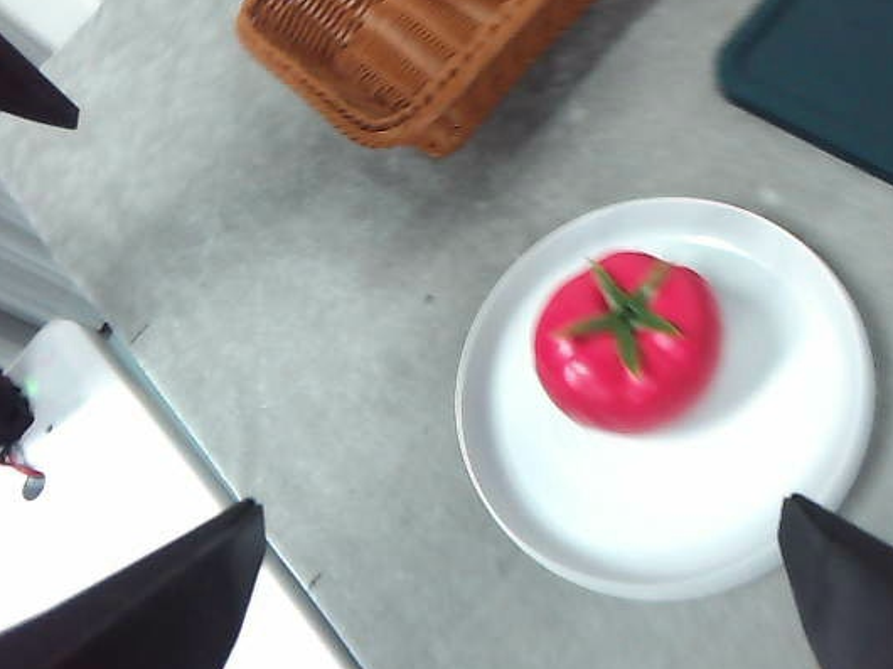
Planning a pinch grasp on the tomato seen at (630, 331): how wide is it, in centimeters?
7.5 centimeters
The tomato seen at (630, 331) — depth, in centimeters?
30.1 centimeters
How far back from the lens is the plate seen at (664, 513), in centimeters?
33.2 centimeters
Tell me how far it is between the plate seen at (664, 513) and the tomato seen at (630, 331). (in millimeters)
87 millimeters
